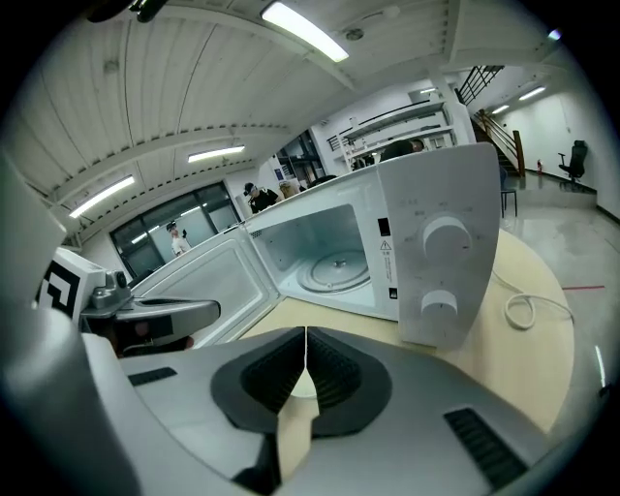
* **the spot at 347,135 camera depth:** 2241 mm
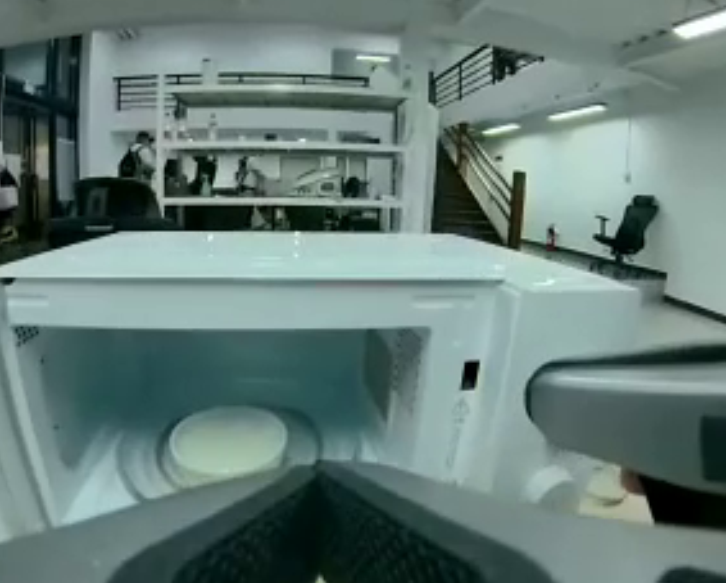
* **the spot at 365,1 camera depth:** 2977 mm
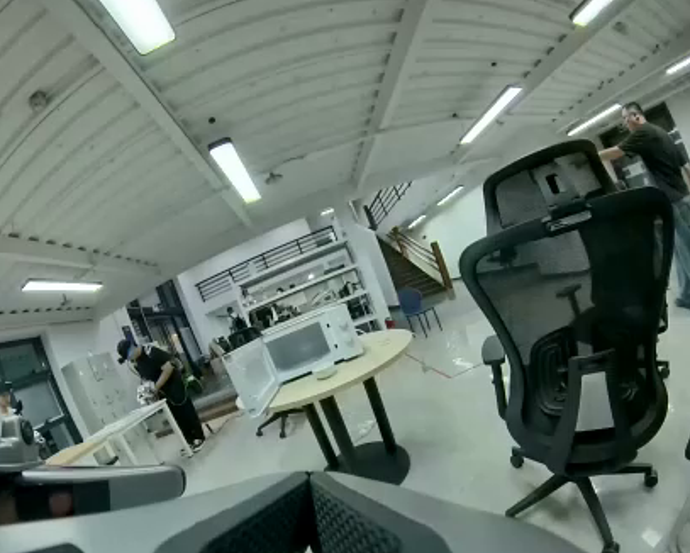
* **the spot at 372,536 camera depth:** 51 mm
